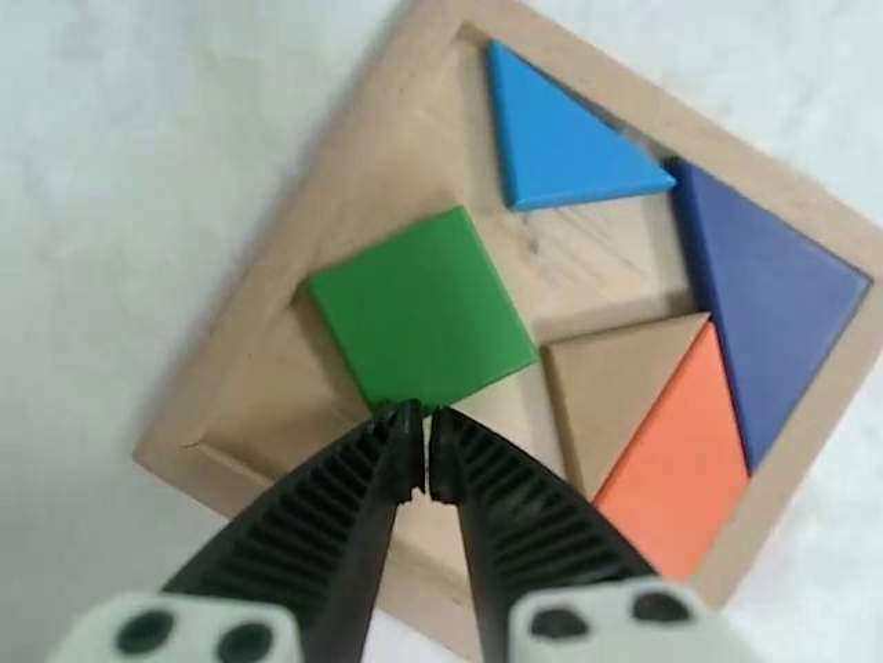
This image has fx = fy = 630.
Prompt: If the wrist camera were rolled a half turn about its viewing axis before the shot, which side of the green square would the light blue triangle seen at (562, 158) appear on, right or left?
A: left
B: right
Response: A

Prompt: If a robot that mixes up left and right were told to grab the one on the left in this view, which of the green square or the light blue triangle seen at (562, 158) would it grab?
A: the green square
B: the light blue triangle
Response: B

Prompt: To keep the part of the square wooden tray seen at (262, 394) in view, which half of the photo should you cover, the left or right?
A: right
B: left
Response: A

